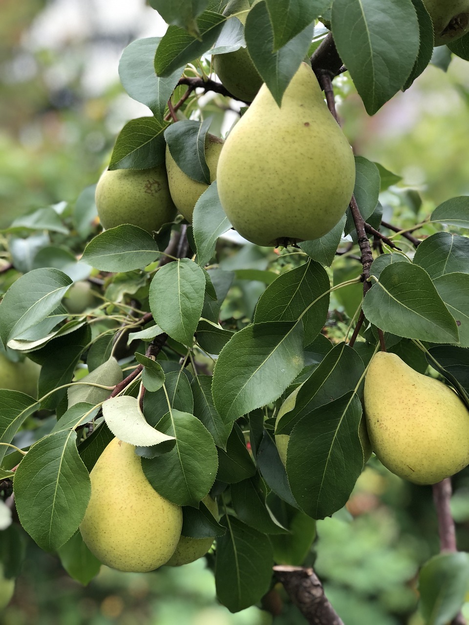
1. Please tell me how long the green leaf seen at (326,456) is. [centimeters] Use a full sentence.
The estimate for the length of the green leaf seen at (326,456) is 7.4 centimeters.
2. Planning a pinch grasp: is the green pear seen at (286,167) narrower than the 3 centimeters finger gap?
No.
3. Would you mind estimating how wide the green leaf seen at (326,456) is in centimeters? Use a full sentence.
From the image, the width of the green leaf seen at (326,456) is estimated at 4.5 centimeters.
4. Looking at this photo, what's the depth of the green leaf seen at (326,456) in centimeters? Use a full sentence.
The green leaf seen at (326,456) sits 51.6 centimeters from the camera.
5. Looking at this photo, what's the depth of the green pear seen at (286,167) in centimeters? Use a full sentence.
The green pear seen at (286,167) has a depth from the camera of 45.9 centimeters.
